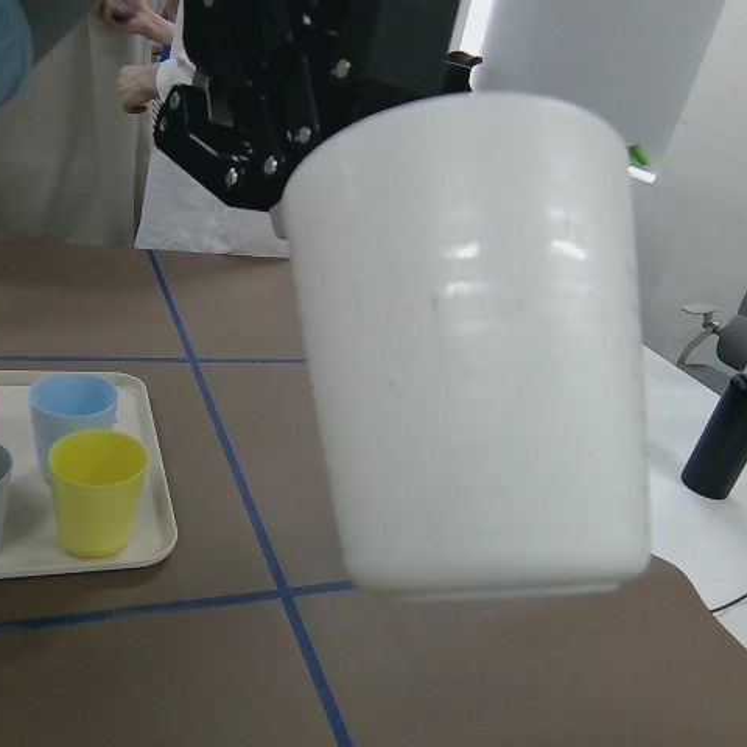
Input: Putting the white cup located at (x=459, y=229) into the spot the pale blue cup located at (x=69, y=403) currently occupies means moving it which way in the image, right or left?
Output: Left.
Input: If the pale blue cup located at (x=69, y=403) stays put and the white cup located at (x=459, y=229) is nudged so they separate, which way is the white cup located at (x=459, y=229) nudged, left or right, as the camera sees it?
Output: Right.
Input: Is the tray located at (x=31, y=551) more or less of a hazard to an arm working on the right side of the view than to one on the left?
Output: Less.
